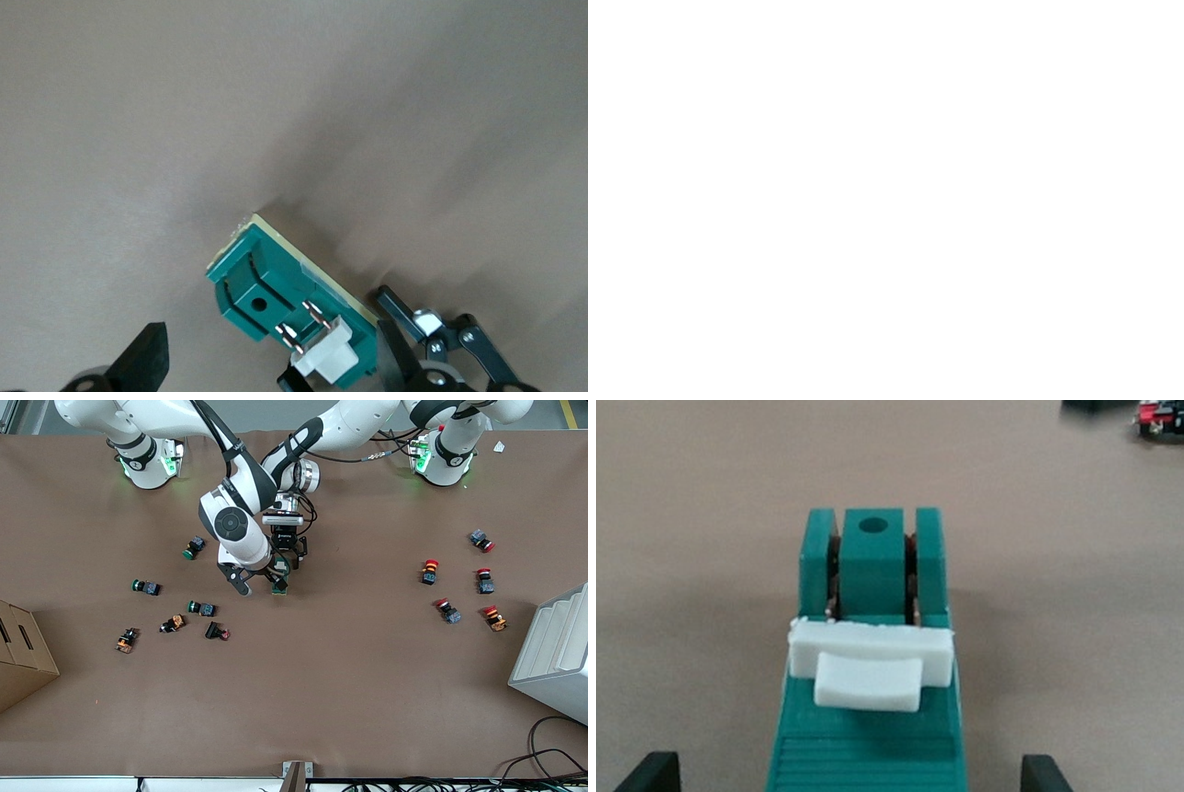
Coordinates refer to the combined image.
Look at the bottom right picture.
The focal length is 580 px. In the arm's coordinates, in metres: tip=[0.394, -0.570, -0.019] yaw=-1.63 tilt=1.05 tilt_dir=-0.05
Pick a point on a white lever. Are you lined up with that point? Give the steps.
White lever: at (869, 680)
Where the gripper would land if it went straight down: (849, 788)
Offset right in the picture ~ 0.009 m
Offset up in the picture ~ -0.011 m (measured parallel to the ground, though from here the point appears above the landing spot)
Picture right, in the arm's axes = (cos(yaw), sin(yaw)) = (cos(-1.63), sin(-1.63)) = (-0.059, -0.998)
Picture up, in the arm's axes = (-sin(yaw), cos(yaw)) = (0.998, -0.059)
Move = offset right * picture right + offset up * picture up = 0.009 * (-0.059, -0.998) + (-0.011) * (0.998, -0.059) = (-0.012, -0.008) m
Target = tip + move = (0.394, -0.570) + (-0.012, -0.008) = (0.382, -0.578) m
Length of the move = sqrt((-0.012)**2 + (-0.008)**2) = 0.014 m
Lined up (within 0.02 m)? 0.014 < 0.02, so yes
